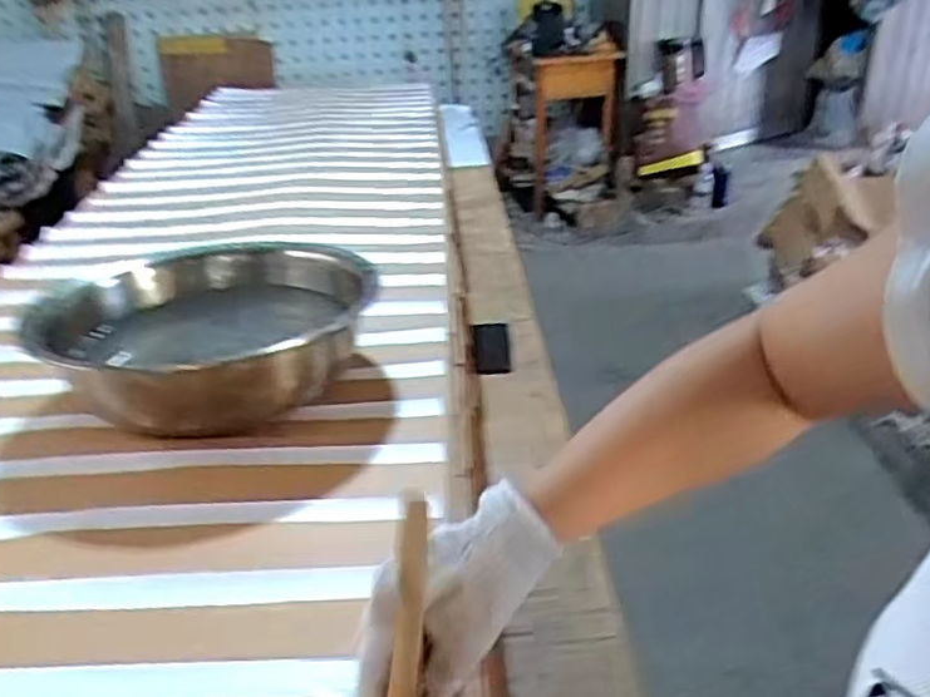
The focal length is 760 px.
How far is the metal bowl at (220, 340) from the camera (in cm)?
90.3
